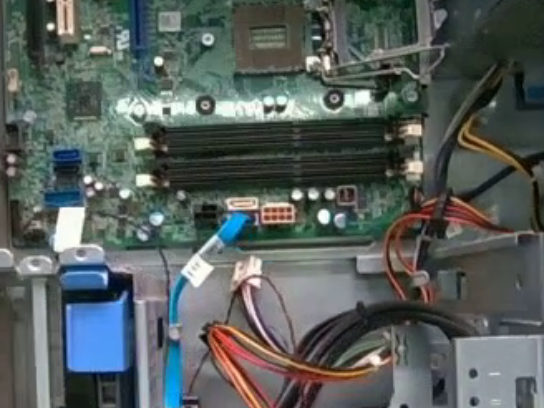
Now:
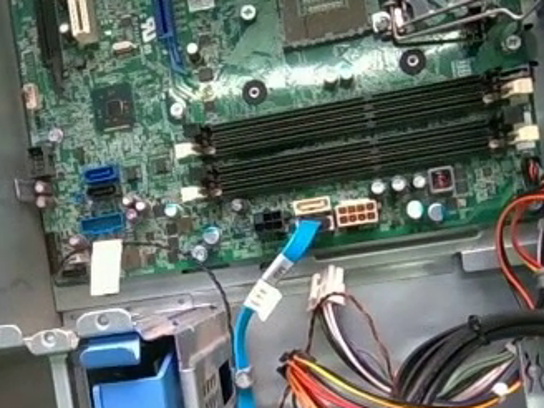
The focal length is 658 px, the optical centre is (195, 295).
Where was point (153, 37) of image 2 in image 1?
[126, 46]
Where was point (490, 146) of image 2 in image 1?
[386, 174]
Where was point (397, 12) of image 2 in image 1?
[326, 58]
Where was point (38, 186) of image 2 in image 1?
[11, 158]
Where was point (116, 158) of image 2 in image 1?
[82, 144]
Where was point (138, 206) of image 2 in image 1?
[96, 186]
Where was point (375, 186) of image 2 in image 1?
[295, 194]
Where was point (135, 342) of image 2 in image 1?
[104, 272]
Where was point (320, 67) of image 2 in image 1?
[261, 92]
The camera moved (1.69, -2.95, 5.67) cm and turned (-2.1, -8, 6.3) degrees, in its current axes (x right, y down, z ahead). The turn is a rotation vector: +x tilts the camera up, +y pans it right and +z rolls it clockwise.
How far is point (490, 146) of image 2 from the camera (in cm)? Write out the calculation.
Match in image 1: (386, 174)
Lens distortion: small
Corrected for the turn = (386, 174) rotated by (2.1, 8, -6.3) degrees = (475, 115)
Shift in y = 115 - 146 = -31 px
Pixels from centre = 115 - 295 = -180 px
Depth = (focal length × move down - pixels from centre × move ahead) / shift = (658 × (-2.95) - (-180) × 5.67) / (-31) = (-1941.1 - (-1020.6)) / (-31) = -920.5 / (-31) = 29.7 cm
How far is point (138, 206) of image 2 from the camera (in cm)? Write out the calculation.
Match in image 1: (96, 186)
Lens distortion: small
Corrected for the turn = (96, 186) rotated by (2.1, 8, -6.3) degrees = (176, 169)
Shift in x = 176 - 138 = 38 px
Pixels from centre = 176 - 195 = -19 px
Depth = (focal length × move right - pixels from centre × move ahead) / shift = (658 × 1.69 - (-19) × 5.67) / 38 = (1112.02 - (-107.73)) / 38 = 1219.75 / 38 = 32.1 cm
